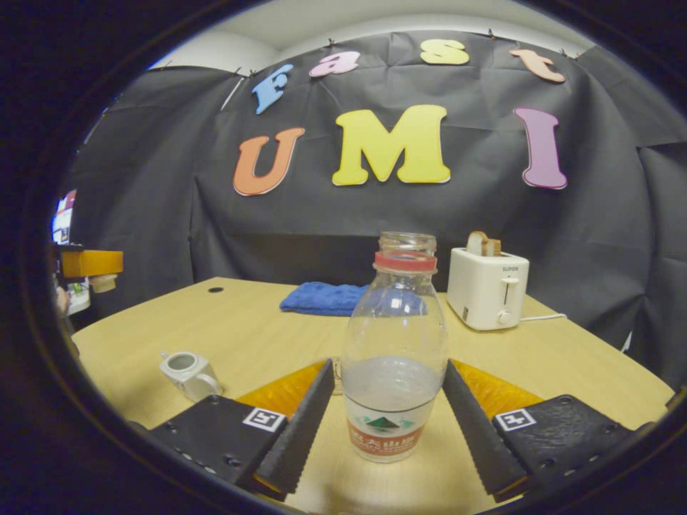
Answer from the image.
Q1. How far is the point at <423, 259> from where the picture was taken (centimeters)? Round it. Write numbers in words.
A1. ten centimetres

Q2. Is the point at <339, 276> at less than 100 centimetres from the camera? Return a boolean.
A2. true

Q3. Camera-to-point at <451, 163> range (centimeters)? Round it. Write numbers in words.
A3. fifty-five centimetres

Q4. How far back from the lens is the point at <240, 181> (centimeters)? Round it. Write numbers in words.
A4. eighty-five centimetres

Q5. Estimate how far the point at <227, 174> lies from the point at <308, 98> in the physical scene. Give it in centimeters. Round it. Write numbers in words.
A5. fifty centimetres

Q6. What is the Euclidean distance between the point at <339, 276> and the point at <423, 259> (centimeters)? Round it. Write numbers in words.
A6. sixty-three centimetres

Q7. Can you tell how far the point at <227, 174> is from the camera (centimeters)? Round it. Write numbers in words.
A7. eighty-eight centimetres

